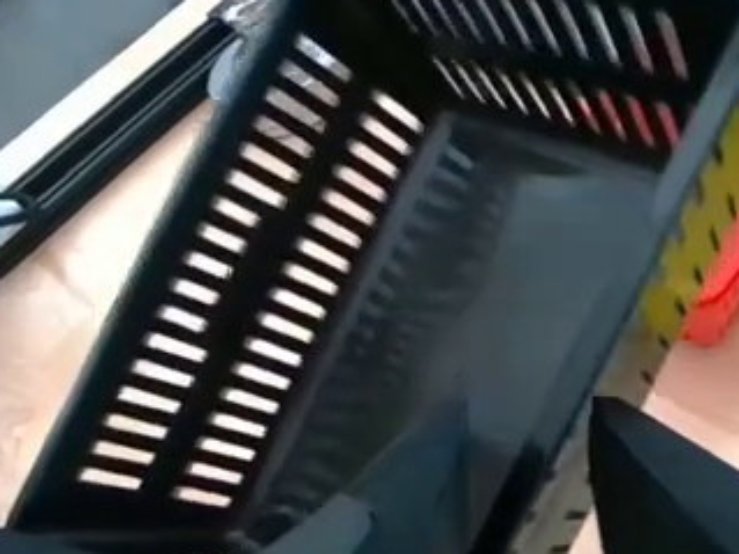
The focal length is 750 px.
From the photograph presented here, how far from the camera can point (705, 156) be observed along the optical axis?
9.3 centimetres

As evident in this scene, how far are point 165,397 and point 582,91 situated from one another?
4.53 inches

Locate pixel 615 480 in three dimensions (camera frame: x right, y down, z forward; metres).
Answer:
(0.030, 0.025, 0.089)

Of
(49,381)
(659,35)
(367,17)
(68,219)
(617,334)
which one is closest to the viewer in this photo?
(617,334)

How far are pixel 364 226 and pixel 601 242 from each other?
0.062 metres

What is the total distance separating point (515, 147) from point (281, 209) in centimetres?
5.7

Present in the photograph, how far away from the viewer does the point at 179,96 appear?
651 millimetres

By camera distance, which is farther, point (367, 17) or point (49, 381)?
point (49, 381)

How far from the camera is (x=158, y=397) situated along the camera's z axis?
179 mm

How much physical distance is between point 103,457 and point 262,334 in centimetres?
4.5

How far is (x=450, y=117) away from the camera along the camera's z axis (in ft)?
0.620

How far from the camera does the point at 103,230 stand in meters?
0.596

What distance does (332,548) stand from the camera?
63 millimetres

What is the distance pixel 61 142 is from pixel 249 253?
0.552m

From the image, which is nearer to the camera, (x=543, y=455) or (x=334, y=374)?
(x=543, y=455)

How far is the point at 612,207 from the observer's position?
0.504 feet

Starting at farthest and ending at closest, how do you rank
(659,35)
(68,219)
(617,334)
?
1. (68,219)
2. (659,35)
3. (617,334)

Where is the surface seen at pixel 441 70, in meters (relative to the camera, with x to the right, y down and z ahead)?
(0.017, -0.049, 0.179)

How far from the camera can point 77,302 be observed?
550 mm

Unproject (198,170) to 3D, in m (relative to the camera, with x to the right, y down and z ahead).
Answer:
(-0.037, -0.023, 0.172)

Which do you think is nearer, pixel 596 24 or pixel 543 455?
pixel 543 455

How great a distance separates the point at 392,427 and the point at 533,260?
1.98 inches

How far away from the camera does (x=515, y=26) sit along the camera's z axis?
0.141 meters
